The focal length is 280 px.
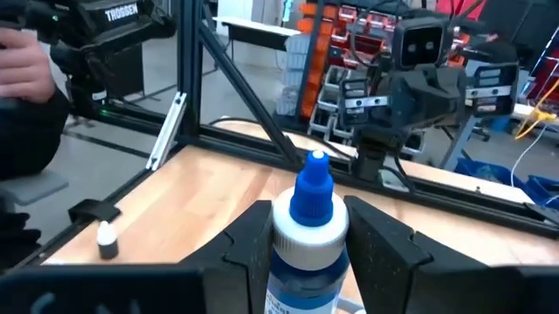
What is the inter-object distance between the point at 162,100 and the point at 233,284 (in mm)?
3123

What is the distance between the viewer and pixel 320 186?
0.088 metres

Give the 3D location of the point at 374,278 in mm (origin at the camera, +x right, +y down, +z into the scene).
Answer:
(26, 34, 78)

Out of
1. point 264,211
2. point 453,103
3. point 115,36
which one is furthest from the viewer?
point 115,36

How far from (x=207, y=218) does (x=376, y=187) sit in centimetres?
31.0

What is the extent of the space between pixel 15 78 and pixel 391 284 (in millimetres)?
564

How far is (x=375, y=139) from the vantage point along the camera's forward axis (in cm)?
49.4

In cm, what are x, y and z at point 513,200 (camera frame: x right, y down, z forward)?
(47.8, 8.6, 57.5)

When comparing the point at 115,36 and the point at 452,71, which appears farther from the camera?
the point at 115,36

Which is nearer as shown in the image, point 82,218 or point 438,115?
point 438,115

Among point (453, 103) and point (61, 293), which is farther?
point (453, 103)

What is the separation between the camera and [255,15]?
4.446 metres

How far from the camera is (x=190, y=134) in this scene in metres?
0.568

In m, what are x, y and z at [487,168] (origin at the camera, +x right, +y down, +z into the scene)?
(1.847, 0.092, 2.499)

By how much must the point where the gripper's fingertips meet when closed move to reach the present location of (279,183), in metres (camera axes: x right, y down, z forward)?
(-0.014, 0.027, 0.404)

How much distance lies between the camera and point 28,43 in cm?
42.0

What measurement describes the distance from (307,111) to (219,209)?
6.966 feet

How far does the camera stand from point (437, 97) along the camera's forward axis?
0.250m

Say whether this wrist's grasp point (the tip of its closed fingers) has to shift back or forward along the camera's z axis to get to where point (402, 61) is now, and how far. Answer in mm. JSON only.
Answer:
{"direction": "forward", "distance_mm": 207}

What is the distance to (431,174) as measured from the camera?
627 millimetres

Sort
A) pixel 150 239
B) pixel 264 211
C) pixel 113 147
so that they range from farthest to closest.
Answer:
pixel 113 147 > pixel 150 239 > pixel 264 211

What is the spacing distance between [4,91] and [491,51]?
7.641 ft

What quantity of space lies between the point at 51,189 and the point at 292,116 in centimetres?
215.8

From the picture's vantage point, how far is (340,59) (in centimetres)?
206.3

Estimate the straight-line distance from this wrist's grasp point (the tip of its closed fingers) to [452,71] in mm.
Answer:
249

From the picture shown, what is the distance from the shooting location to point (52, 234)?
1.106ft

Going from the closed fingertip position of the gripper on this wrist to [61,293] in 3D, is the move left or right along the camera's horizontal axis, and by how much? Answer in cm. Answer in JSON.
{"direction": "left", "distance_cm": 3.9}
